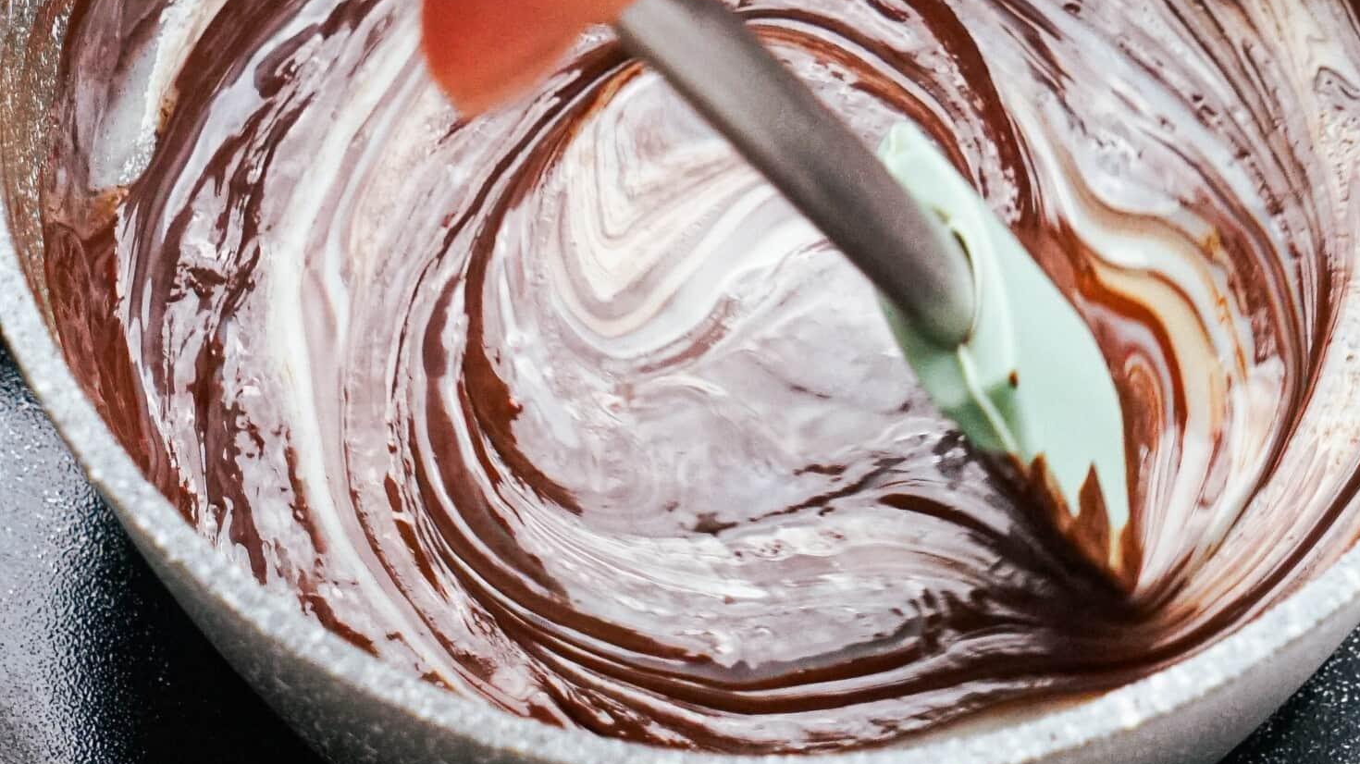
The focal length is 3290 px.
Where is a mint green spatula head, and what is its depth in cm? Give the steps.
Location: (1023, 369)
Edges: (900, 128), (1132, 586)
Apparent size = √((1132 − 900)² + (586 − 128)²) = 513 px
True size ≈ 5.4 cm
Distance from the camera = focal length × true size / apparent size = 3290 × 5.4 / 513 = 34.6 cm
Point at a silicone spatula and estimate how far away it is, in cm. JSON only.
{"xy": [872, 222], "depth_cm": 32.8}
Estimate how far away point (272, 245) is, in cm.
37.4
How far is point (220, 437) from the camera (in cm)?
35.7
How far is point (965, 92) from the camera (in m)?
0.397
